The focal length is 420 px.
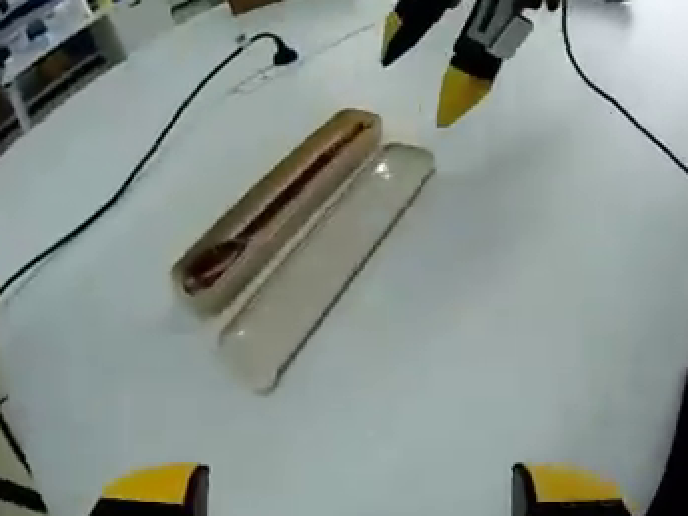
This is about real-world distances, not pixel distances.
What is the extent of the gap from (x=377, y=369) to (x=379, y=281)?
0.218 ft

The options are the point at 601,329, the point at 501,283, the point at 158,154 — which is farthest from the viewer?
the point at 158,154

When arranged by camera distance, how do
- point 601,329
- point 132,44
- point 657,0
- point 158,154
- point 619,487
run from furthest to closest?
point 132,44 → point 657,0 → point 158,154 → point 601,329 → point 619,487

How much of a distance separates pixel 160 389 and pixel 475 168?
310mm

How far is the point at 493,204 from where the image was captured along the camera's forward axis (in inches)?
12.51

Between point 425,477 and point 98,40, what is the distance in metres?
3.44

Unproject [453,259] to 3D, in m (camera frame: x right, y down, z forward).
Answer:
(0.077, 0.001, 0.292)

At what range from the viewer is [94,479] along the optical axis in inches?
9.34

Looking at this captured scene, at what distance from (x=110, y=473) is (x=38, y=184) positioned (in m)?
0.54

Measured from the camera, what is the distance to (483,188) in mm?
331

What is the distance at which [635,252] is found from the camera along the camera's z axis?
25.9 centimetres

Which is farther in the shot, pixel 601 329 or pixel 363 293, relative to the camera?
pixel 363 293

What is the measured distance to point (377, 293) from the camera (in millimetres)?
288

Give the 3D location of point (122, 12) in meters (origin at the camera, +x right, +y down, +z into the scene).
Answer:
(-1.453, -1.579, 2.108)

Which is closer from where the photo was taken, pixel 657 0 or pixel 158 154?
pixel 158 154

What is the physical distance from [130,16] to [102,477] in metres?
2.85

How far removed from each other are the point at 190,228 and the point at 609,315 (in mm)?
354

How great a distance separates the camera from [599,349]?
0.22 metres

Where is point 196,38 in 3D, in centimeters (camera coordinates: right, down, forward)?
(-32.9, -47.8, 79.4)

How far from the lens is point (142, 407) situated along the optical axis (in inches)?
10.57

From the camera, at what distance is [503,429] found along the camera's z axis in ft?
0.69

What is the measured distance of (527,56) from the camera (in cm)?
46.6

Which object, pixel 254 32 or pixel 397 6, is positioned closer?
pixel 397 6
